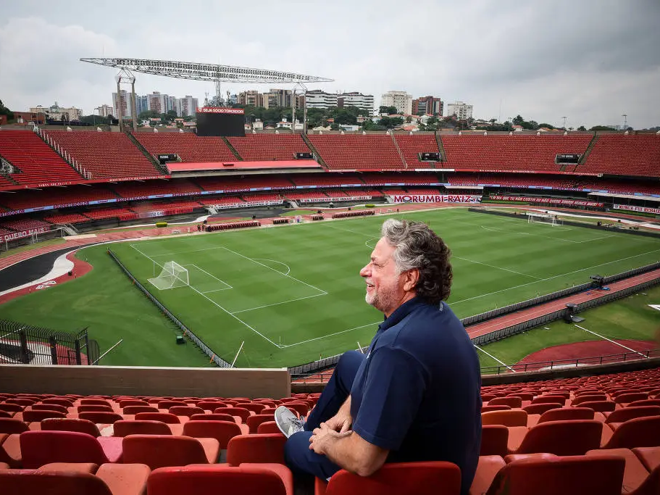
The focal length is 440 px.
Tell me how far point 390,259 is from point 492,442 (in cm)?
228

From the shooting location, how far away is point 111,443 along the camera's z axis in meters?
4.49

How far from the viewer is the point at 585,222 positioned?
55227 millimetres

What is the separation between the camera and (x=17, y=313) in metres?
25.0

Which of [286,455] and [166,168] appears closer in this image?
[286,455]

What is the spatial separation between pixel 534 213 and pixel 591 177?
58.6 feet

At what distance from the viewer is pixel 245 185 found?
221 feet

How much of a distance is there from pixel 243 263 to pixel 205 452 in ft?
106

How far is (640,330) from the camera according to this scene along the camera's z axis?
25.2 meters

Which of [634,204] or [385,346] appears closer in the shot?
[385,346]

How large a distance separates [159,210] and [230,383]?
47.6 metres

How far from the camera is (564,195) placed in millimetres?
70622

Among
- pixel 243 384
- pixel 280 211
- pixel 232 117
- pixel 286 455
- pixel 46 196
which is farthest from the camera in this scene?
pixel 232 117

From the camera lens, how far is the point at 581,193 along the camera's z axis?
228 ft

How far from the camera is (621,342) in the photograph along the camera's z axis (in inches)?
935

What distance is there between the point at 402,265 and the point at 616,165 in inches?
3091

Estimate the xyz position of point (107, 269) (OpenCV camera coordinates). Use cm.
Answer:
(-1720, 173, 3343)

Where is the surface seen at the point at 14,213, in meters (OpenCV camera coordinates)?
(-31.84, -3.43, 43.26)

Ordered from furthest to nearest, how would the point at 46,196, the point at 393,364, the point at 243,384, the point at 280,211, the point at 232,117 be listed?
the point at 232,117, the point at 280,211, the point at 46,196, the point at 243,384, the point at 393,364

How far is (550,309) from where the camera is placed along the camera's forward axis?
2782cm

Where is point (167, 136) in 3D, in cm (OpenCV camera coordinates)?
(-2558, -1745, 6843)

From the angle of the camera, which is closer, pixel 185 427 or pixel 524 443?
pixel 524 443

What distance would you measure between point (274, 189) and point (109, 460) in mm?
65636
